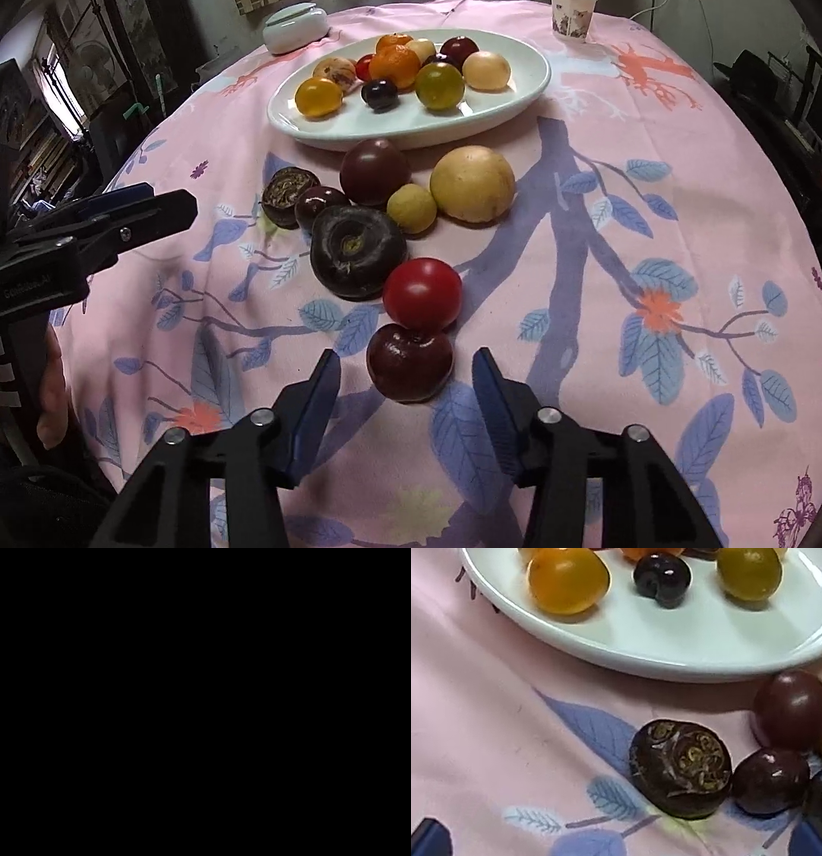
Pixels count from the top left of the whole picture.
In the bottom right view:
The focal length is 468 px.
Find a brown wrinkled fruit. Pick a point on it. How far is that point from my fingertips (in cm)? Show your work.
Where the fingertips would meet: at (616, 815), depth ~ 13.1 cm
Brown wrinkled fruit: at (680, 768), depth ~ 17.8 cm
Ahead = object depth - fingertip depth = 17.8 - 13.1 = 4.7 cm
Right of the fingertips ~ 2.4 cm
Down from the fingertips ~ -0.6 cm
Straight-line distance = sqrt(ahead**2 + right**2 + down**2) = sqrt(4.7**2 + 2.4**2 + (-0.6)**2) = 5.3 cm
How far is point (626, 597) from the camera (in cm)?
26.4
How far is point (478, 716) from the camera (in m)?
0.205
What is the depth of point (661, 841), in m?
0.174
